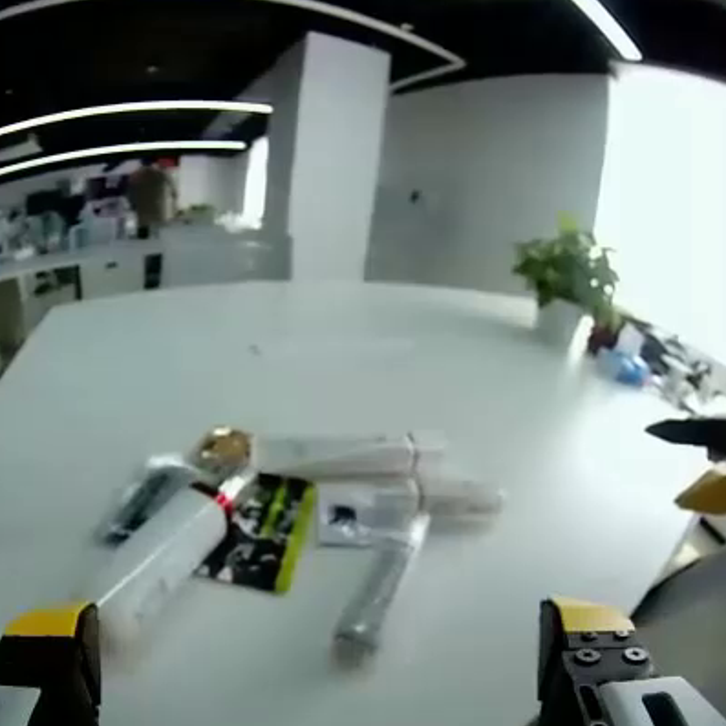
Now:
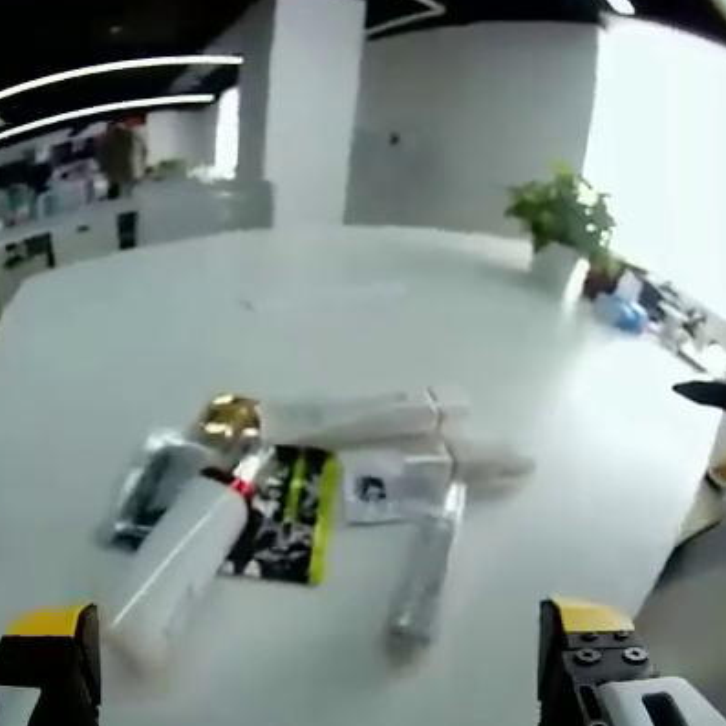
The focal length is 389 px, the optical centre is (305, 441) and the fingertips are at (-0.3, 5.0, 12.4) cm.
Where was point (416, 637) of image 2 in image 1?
[366, 643]
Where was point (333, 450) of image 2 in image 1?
[313, 481]
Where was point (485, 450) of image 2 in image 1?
[453, 487]
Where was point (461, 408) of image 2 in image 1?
[437, 451]
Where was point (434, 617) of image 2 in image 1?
[382, 627]
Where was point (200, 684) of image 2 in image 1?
[164, 670]
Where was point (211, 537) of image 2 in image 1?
[189, 543]
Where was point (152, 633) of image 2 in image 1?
[125, 618]
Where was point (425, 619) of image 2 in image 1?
[376, 628]
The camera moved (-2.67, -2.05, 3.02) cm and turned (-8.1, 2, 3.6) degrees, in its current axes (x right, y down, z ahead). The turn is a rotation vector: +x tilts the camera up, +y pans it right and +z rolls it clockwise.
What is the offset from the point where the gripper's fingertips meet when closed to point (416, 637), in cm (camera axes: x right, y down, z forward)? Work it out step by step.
In image 1: (366, 643)
Lens distortion: noticeable, but triangulation still works here
Corrected for the turn = (366, 643) rotated by (8.1, -2, -3.6) degrees = (359, 573)
Parallax in y = 573 − 637 = -64 px
Pixels from centre = 573 − 441 = 132 px
Depth = (focal length × move down − pixels from centre × move ahead) ÷ parallax = (389 × (-2.05) − 132 × 3.02) ÷ (-64) = (-797.45 − 398.64) ÷ (-64) = -1196.09 ÷ (-64) = 18.7 cm
Right of the camera ≈ 6.1 cm
Down from the camera ≈ 10.7 cm
Offset = (right, down, depth) − fingertips = (6.1, 10.7, 18.7) − (-0.3, 5.0, 12.4) = (6.4, 5.7, 6.3) cm
Between the fingers? no
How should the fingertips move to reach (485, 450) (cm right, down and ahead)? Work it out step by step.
In image 1: (453, 487)
Lens distortion: too large to triangulate
Depth ≈ 28.5 cm
Right of the camera ≈ 14.3 cm
Down from the camera ≈ 0.8 cm
Offset = (right, down, depth) − fingertips = (14.3, 0.8, 28.5) − (-0.3, 5.0, 12.4) = (14.6, -4.2, 16.1) cm
Between the fingers? no
